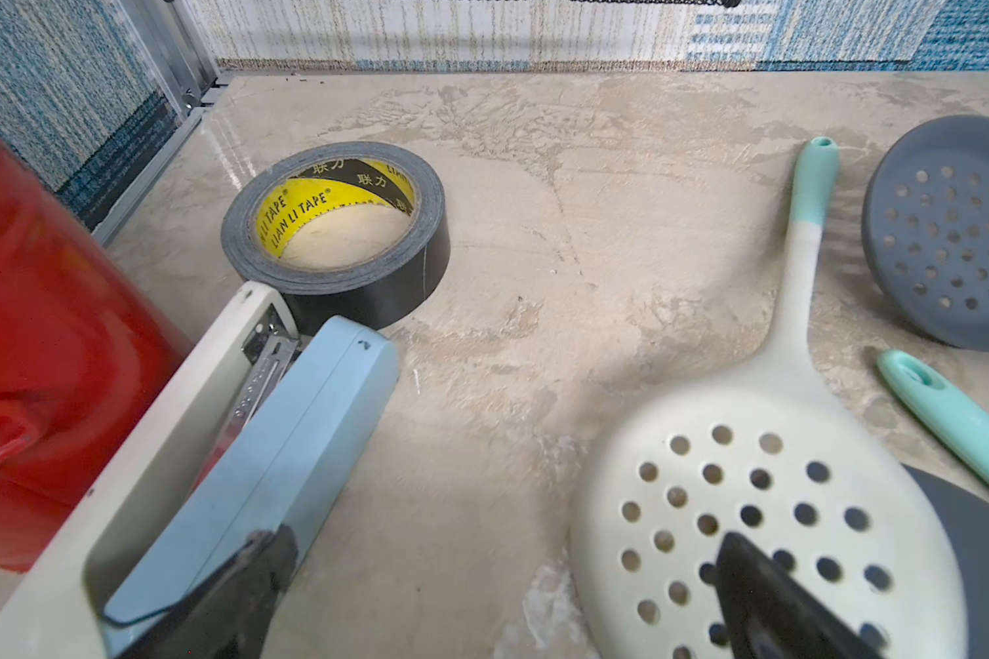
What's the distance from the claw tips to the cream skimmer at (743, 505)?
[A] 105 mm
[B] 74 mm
B
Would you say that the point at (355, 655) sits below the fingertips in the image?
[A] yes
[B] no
A
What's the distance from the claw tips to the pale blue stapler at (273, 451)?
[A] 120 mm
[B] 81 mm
B
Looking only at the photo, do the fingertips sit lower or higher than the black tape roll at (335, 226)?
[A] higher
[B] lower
B
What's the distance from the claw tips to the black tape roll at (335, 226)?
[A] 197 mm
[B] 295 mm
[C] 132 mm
A
